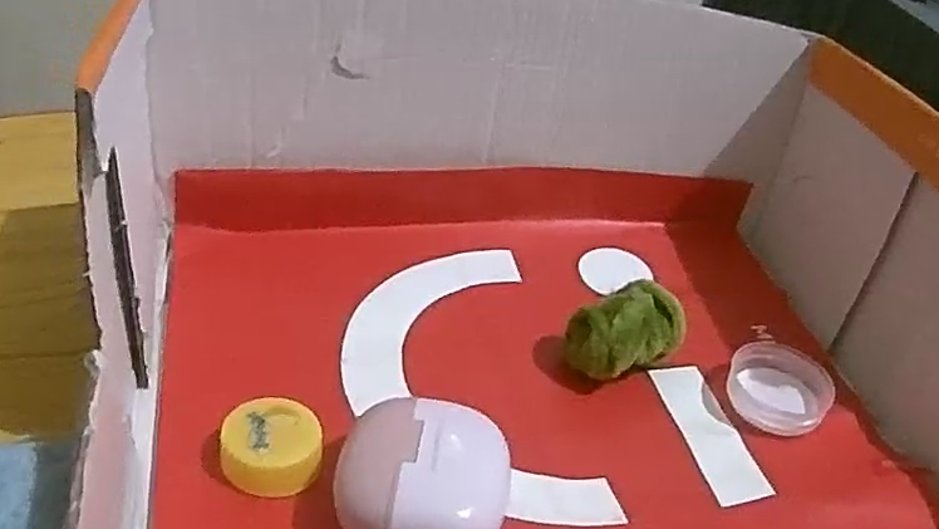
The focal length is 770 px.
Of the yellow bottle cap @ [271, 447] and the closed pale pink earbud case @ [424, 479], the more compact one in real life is the yellow bottle cap.
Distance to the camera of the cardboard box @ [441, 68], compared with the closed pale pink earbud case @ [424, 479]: farther.
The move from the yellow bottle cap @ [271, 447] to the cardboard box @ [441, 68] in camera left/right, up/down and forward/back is 1.9 inches to the right, 5.3 inches up and 2.7 inches forward.
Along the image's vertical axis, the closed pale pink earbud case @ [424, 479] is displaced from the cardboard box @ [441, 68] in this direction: down.
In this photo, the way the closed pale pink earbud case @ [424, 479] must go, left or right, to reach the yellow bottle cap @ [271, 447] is left.
